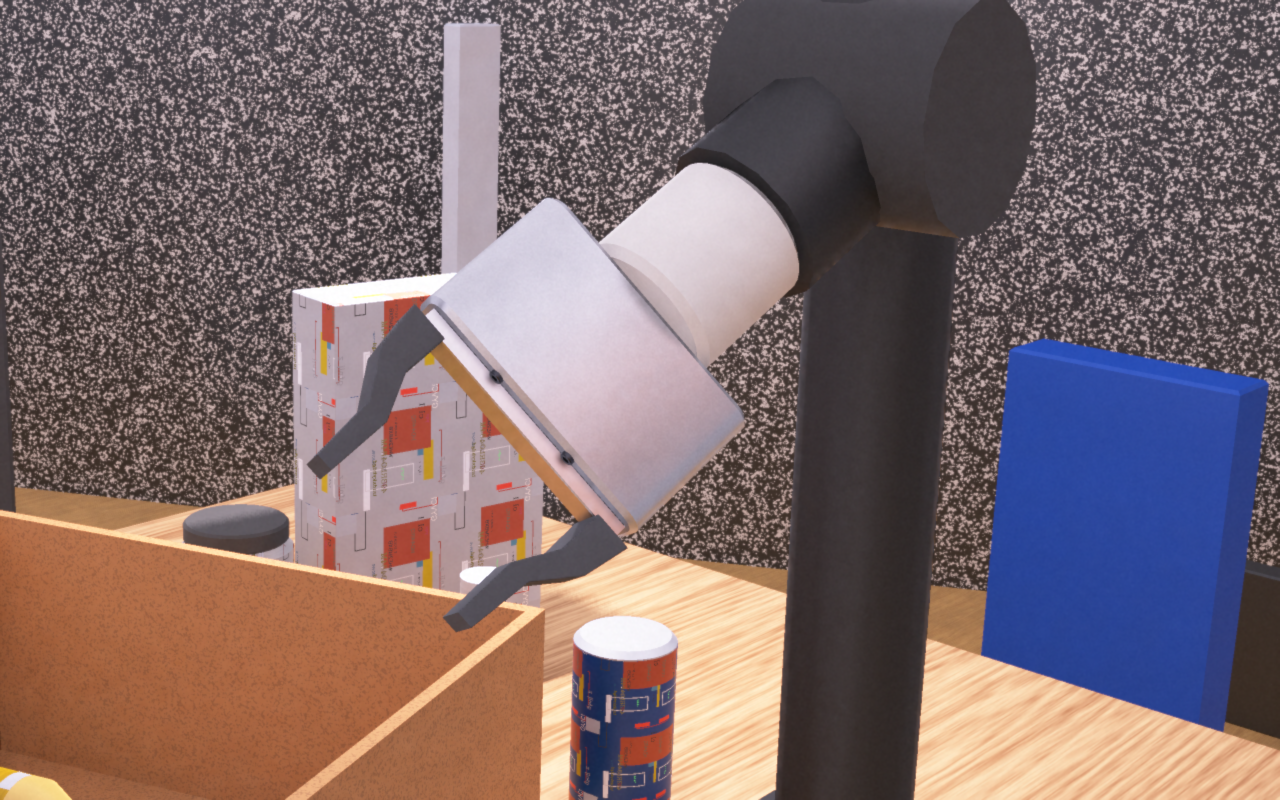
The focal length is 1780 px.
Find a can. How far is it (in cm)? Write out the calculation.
Location: (622, 710)
Endpoints: (571, 707), (674, 710)
Size in pixels = sqrt((674 - 571)^2 + (710 - 707)^2) = 103 px
Physical size ≈ 6.5 cm
Depth = focal length * physical size / size in pixels = 1780 * 6.5 / 103 = 112.3 cm
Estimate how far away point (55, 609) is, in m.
1.152
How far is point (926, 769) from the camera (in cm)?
122.8
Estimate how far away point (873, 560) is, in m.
0.756
